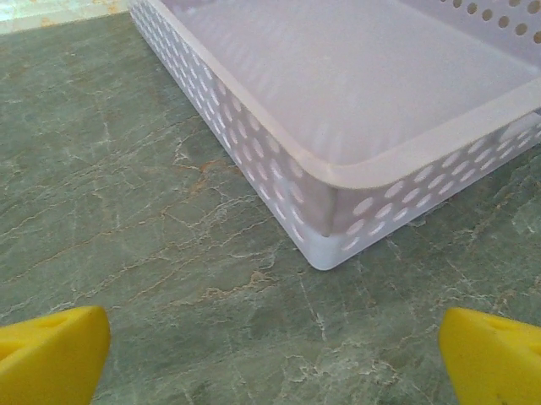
Measured from the camera, the spot at [17, 367] is six centimetres away.
In camera coordinates, the spot at [21, 24] has a depth of thirty-five centimetres.
The depth at the spot at [219, 229] is eighteen centimetres.
In the real scene, the spot at [370, 381] and the spot at [515, 304] are separated by eight centimetres, point to point.
